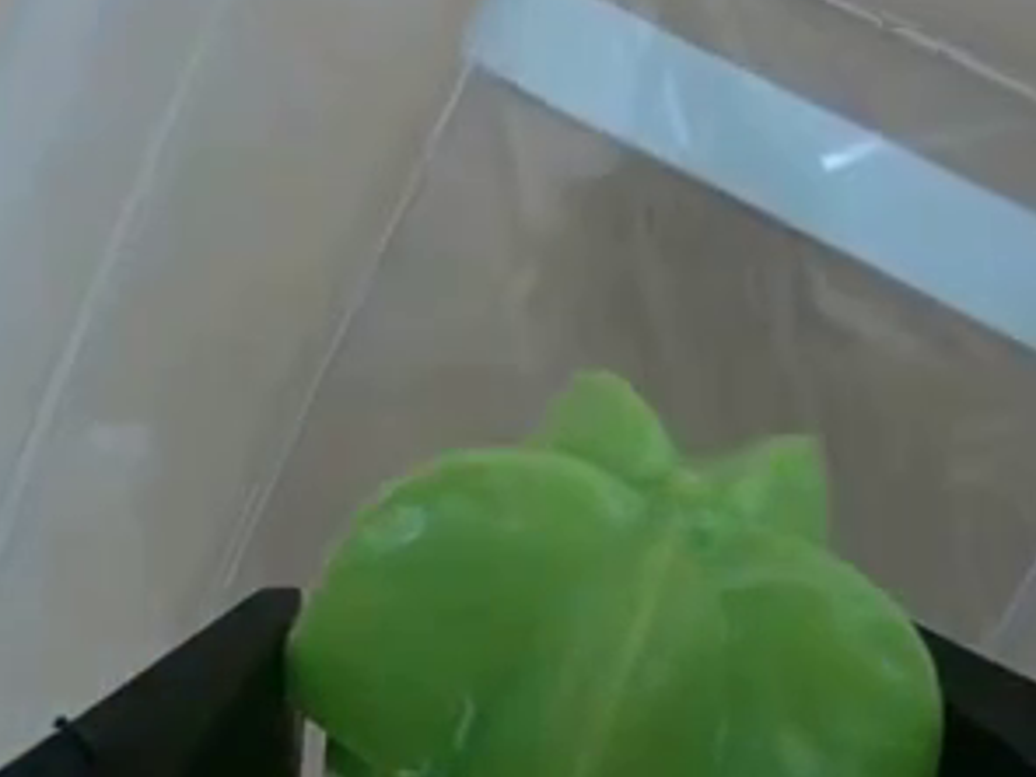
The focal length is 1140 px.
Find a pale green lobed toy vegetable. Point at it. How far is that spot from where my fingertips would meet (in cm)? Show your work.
Where the fingertips would meet: at (548, 634), depth ~ 10.9 cm
Pale green lobed toy vegetable: at (617, 691), depth ~ 7.7 cm
Forward = object depth - fingertip depth = 7.7 - 10.9 = -3.2 cm
Right of the fingertips ~ 0.2 cm
Down from the fingertips ~ -0.1 cm
Total distance = sqrt(forward**2 + right**2 + down**2) = sqrt((-3.2)**2 + 0.2**2 + (-0.1)**2) = 3.2 cm
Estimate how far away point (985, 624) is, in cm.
12.4
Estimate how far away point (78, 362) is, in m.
0.138
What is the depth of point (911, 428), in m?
0.123
